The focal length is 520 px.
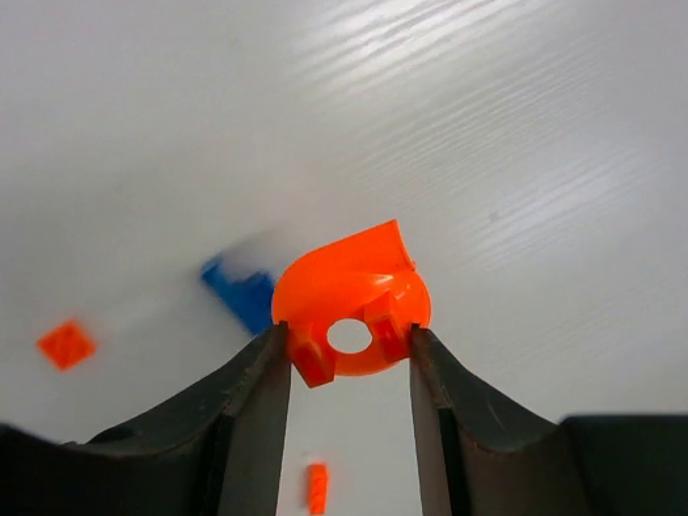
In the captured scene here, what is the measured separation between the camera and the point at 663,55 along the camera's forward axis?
9.14 inches

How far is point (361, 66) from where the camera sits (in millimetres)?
209

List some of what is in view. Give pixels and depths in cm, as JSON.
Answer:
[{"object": "orange lego", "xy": [342, 283], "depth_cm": 13.9}, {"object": "blue brick", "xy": [240, 290], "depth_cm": 21.9}]

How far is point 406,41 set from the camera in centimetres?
21.0

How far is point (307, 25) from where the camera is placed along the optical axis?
202 mm

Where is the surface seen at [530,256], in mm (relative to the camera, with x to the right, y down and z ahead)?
(91, -1, 245)

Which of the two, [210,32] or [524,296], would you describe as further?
[524,296]

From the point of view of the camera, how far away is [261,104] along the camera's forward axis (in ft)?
0.68

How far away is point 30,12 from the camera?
185 mm

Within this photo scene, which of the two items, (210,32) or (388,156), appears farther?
(388,156)

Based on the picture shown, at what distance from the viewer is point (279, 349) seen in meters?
0.13

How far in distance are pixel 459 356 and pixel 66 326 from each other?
6.92 inches

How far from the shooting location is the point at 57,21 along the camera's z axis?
7.36 inches

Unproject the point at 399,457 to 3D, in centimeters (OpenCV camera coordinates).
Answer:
(2.8, 10.3, 26.0)

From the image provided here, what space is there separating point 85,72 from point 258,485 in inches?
6.43

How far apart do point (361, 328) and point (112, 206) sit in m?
0.12

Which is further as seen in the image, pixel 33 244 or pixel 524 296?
pixel 524 296

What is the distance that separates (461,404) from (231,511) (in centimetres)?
4.2
